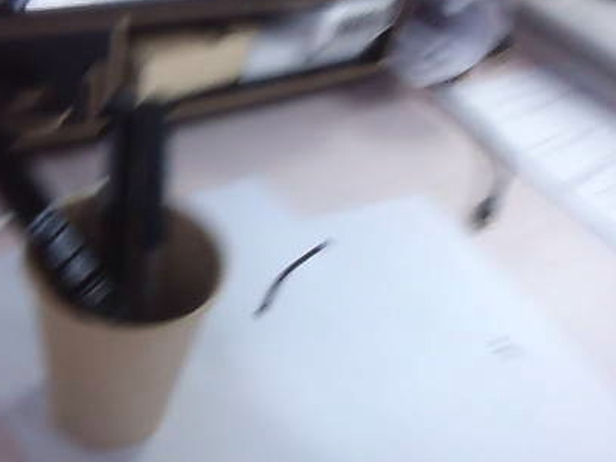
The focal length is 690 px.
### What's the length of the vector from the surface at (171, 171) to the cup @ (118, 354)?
22.4 cm.

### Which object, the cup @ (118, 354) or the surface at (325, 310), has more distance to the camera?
The surface at (325, 310).

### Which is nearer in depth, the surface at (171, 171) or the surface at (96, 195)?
The surface at (96, 195).

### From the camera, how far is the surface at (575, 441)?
37.1 cm.

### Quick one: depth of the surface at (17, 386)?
31.0 cm.

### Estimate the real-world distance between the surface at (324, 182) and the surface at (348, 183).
1.9 cm.

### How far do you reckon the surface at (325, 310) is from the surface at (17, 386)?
16.7 cm.

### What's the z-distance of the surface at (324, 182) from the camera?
48.7 cm.

